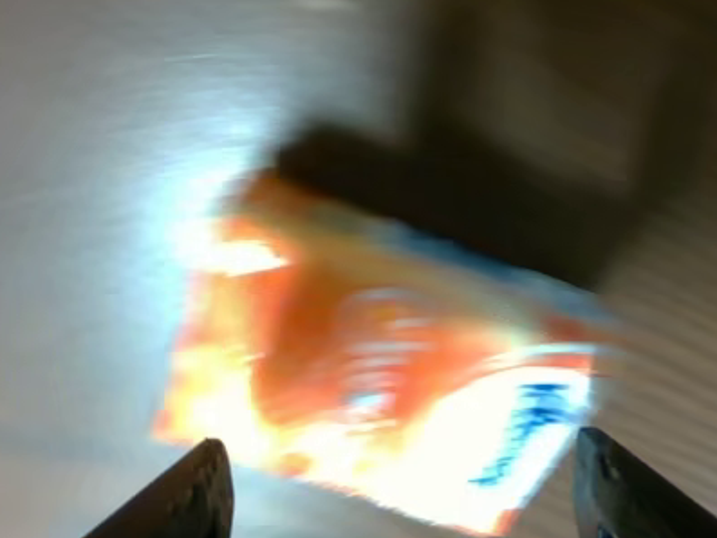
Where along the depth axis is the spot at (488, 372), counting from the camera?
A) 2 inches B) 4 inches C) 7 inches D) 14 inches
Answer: B)
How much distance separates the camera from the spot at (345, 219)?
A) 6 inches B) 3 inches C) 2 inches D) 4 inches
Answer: D)
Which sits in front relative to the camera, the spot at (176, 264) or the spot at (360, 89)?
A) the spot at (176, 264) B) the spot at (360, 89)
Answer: B)
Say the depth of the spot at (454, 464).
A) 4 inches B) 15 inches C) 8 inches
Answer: A)
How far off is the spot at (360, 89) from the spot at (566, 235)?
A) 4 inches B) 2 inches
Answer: B)
